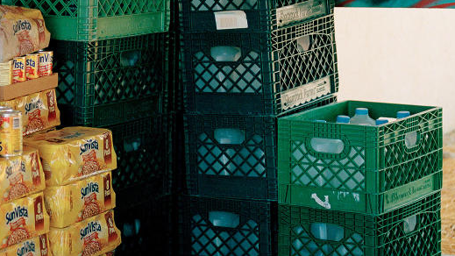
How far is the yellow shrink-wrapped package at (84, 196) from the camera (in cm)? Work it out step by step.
Edge pixels: (47, 210), (114, 192)
True size ≈ 30.2 cm
Size in the image = √((114 - 47)² + (210 - 192)²) = 69 px
Focal length ≈ 1090 px
Distance = focal length · true size / size in the image = 1090 · 30.2 / 69 = 477.1 cm
